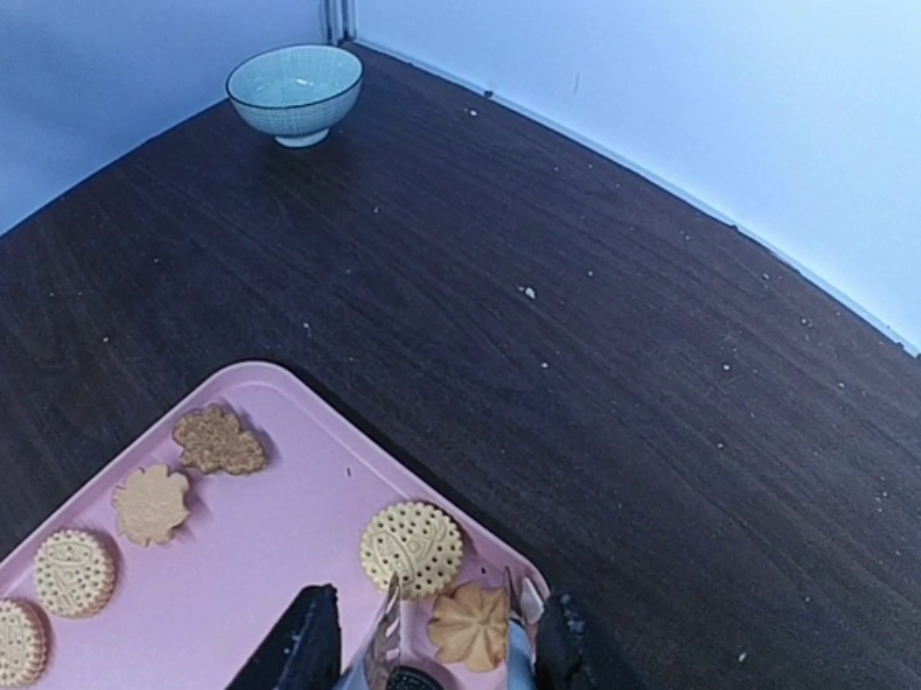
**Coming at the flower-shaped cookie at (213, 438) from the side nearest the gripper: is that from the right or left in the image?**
Right

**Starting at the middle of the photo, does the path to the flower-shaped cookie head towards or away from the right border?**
Away from

